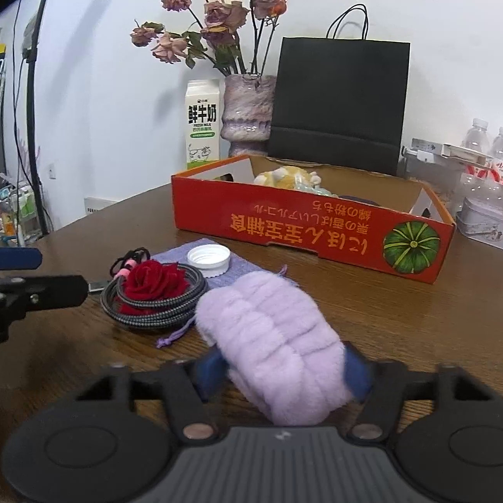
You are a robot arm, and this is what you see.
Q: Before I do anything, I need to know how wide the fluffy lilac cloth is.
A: 5.5 cm
